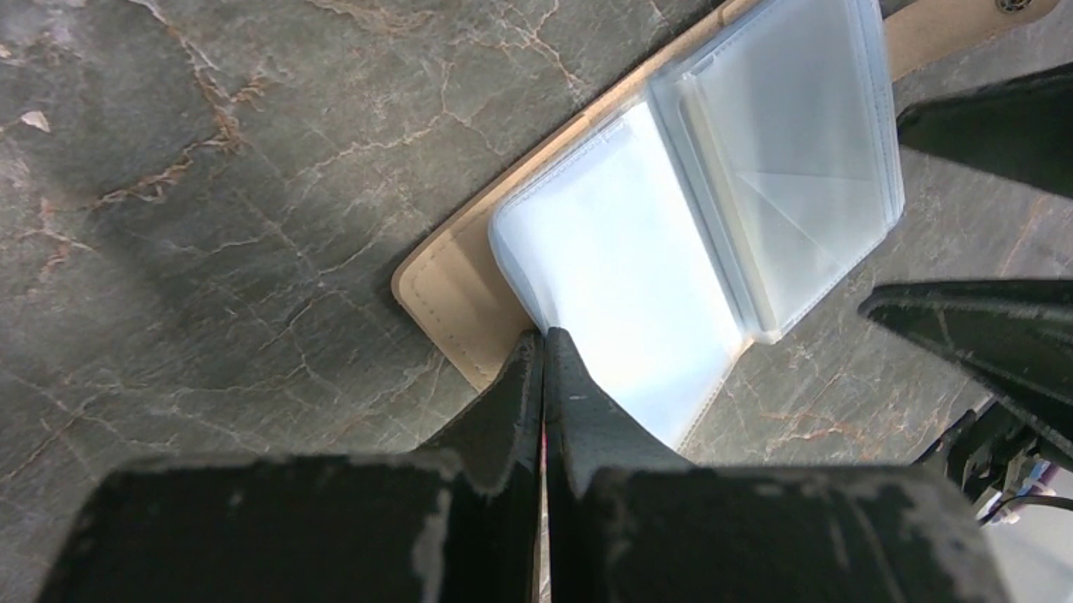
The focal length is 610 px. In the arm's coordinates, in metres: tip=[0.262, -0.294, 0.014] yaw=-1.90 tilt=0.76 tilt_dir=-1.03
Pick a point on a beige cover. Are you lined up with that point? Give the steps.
Beige cover: pixel (452, 290)
Spot straight below the gripper: (532, 333)
Gap right in the picture ≈ -0.021 m
Gap up in the picture ≈ 0.016 m
Picture right, in the arm's axes = (cos(yaw), sin(yaw)) = (cos(-1.90), sin(-1.90)) = (-0.323, -0.946)
Picture up, in the arm's axes = (-sin(yaw), cos(yaw)) = (0.946, -0.323)
Move = gap right × picture right + gap up × picture up = -0.021 × (-0.323, -0.946) + 0.016 × (0.946, -0.323) = (0.022, 0.015) m
Target = tip + move = (0.262, -0.294) + (0.022, 0.015) = (0.284, -0.279) m
Length of the move = √(0.022² + 0.015²) = 0.027 m
Lined up (within 0.02 m)? 0.027 ≥ 0.02, so no
